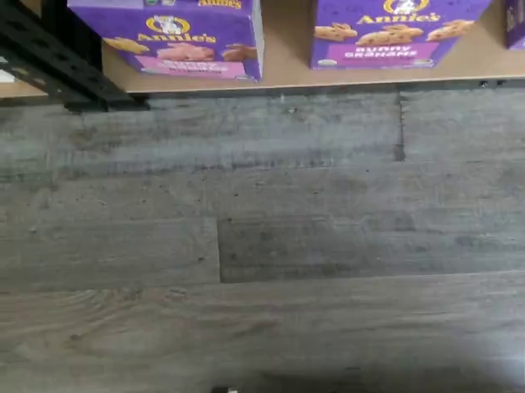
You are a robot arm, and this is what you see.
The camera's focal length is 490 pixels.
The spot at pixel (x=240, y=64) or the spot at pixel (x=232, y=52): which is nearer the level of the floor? the spot at pixel (x=240, y=64)
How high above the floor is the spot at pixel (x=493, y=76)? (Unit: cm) around 6.5 centimeters
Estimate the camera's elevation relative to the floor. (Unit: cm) around 62.5 centimeters
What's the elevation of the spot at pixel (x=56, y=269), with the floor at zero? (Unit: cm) around 0.0 centimeters
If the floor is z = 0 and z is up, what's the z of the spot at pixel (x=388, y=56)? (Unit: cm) around 11.8 centimeters
